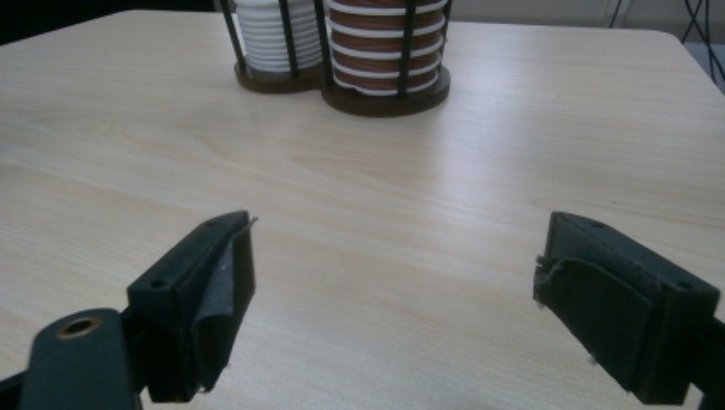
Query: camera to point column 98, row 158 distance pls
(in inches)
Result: 10.6
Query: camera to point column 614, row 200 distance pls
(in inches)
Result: 7.4
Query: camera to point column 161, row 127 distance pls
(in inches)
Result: 11.7
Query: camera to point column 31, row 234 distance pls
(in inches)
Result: 8.2
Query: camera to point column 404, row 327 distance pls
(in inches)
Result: 5.7
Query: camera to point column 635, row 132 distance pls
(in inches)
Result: 9.2
